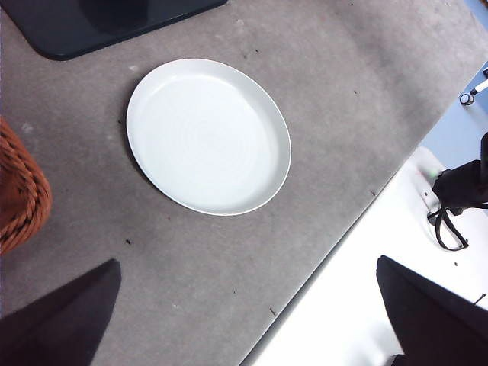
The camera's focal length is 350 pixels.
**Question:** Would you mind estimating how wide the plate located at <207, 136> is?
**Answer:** It measures about 0.188 metres.

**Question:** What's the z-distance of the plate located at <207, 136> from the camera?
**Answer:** It's 0.388 metres away.

